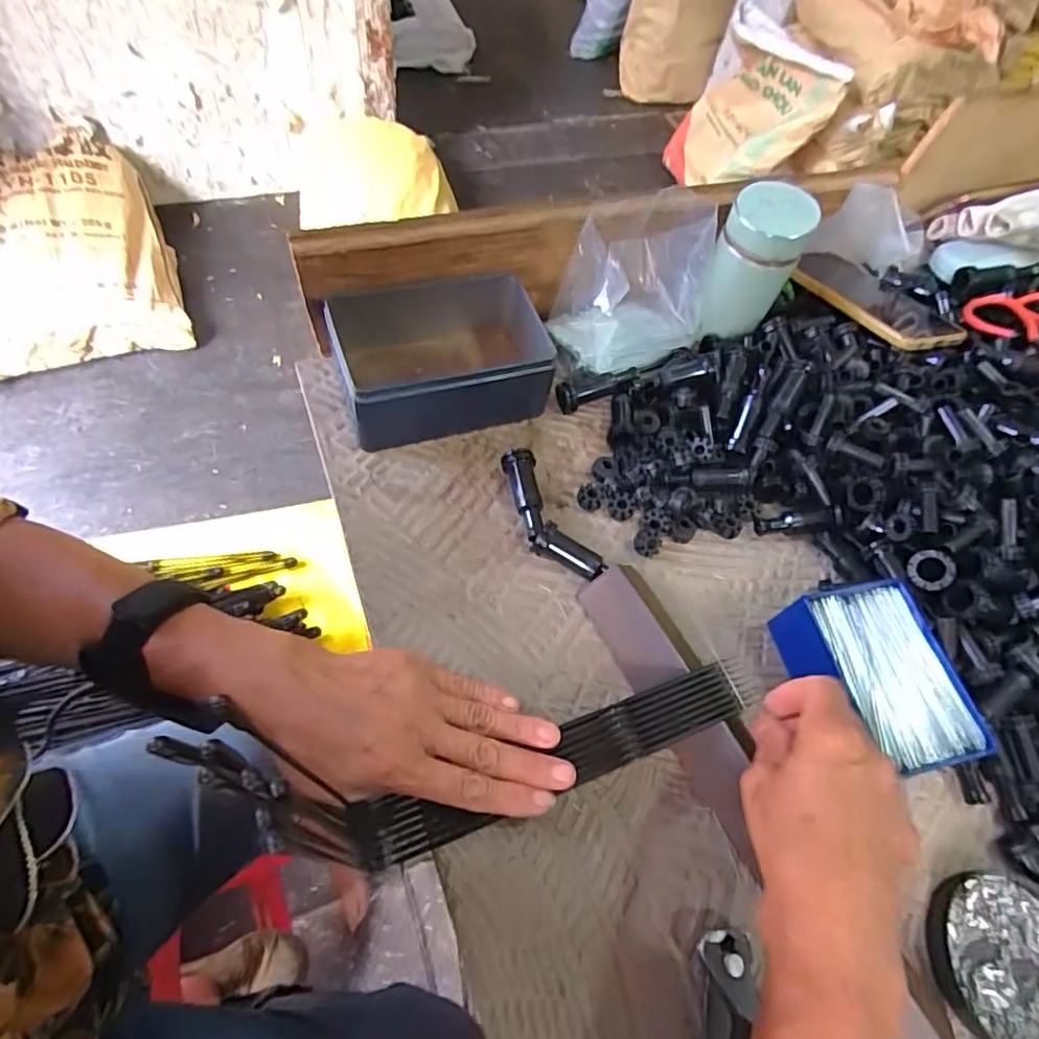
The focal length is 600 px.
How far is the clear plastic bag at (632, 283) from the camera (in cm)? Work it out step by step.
Edge pixels: (653, 196), (653, 364)
True span ~ 13.5 cm
Span in pixels = 364 - 196 = 168 px
Distance from the camera = focal length * true span / span in pixels = 600 * 13.5 / 168 = 48.2 cm
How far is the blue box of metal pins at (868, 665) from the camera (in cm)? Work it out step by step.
Edge pixels: (824, 588), (930, 771)
True span ~ 13.2 cm
Span in pixels = sqrt((930 - 824)**2 + (771 - 588)**2) = 211 px
Distance from the camera = focal length * true span / span in pixels = 600 * 13.2 / 211 = 37.5 cm
